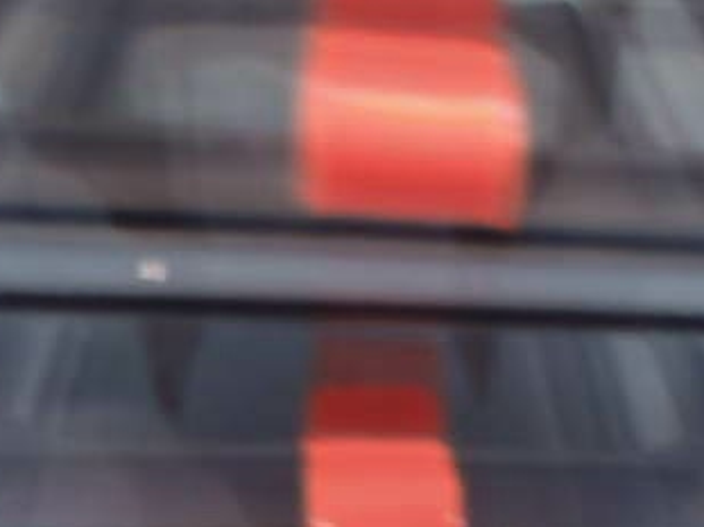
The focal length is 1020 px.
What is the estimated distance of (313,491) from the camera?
0.363 feet

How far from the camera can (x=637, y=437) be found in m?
0.122

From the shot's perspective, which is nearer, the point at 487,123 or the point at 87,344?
the point at 487,123

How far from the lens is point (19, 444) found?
4.84 inches

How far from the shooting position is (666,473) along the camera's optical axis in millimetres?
126

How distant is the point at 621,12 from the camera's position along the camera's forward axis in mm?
89

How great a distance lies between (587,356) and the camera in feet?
0.375

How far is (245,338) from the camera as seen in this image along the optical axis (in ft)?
0.365

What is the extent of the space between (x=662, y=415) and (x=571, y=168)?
0.125 feet

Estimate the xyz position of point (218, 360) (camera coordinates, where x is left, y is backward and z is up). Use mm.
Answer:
(14, -114, -10)

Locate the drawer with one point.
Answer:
[401,123]

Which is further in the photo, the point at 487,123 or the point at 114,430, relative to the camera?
the point at 114,430

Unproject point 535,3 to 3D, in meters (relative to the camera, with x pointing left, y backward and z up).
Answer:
(-0.016, -0.088, 0.023)

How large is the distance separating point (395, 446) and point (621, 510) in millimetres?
34

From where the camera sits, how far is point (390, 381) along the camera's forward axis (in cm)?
11.7

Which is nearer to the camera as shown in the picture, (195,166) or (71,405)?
(195,166)
